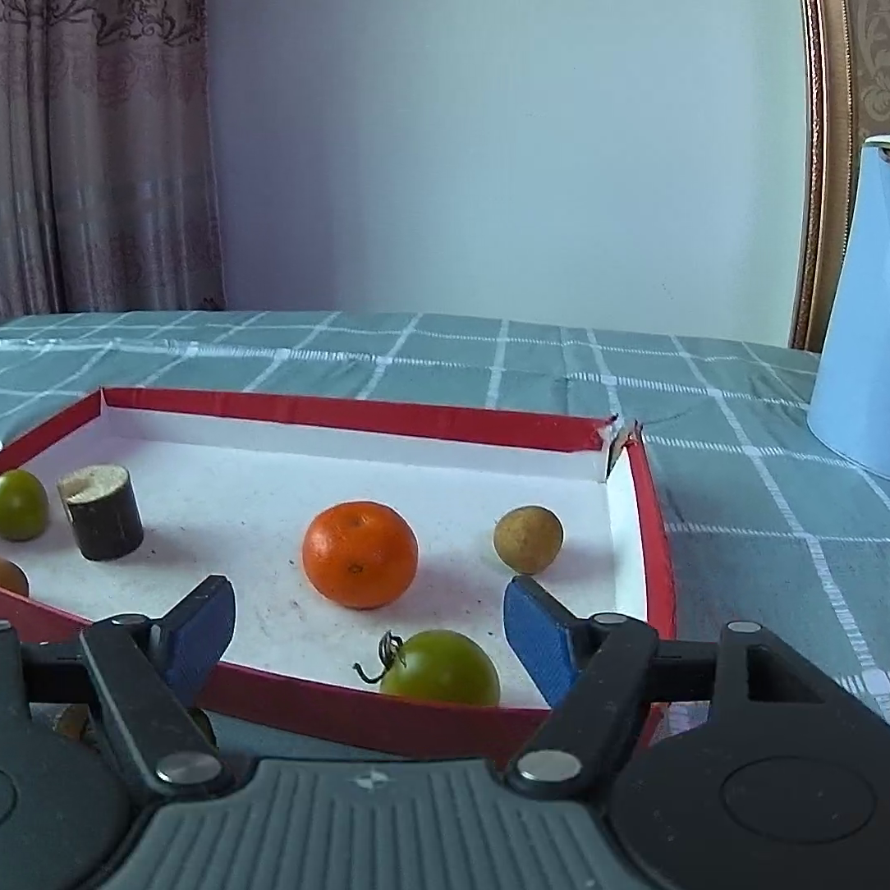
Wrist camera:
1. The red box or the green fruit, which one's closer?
The green fruit.
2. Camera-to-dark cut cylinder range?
25.3 cm.
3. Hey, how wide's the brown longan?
2.9 cm.
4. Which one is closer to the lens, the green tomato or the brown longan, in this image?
The green tomato.
